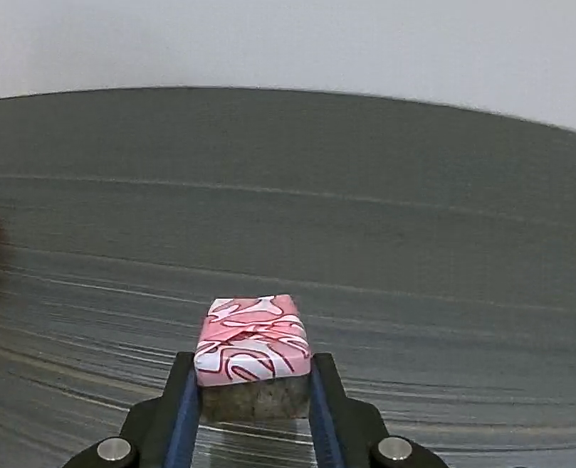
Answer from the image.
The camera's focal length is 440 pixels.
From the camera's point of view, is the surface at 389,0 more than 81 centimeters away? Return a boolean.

False

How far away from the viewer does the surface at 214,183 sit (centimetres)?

31

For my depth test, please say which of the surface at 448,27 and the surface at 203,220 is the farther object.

surface at 448,27

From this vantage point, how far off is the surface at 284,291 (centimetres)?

24

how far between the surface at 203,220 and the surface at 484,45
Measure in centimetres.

28

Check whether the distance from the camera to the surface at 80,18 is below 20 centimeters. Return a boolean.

False

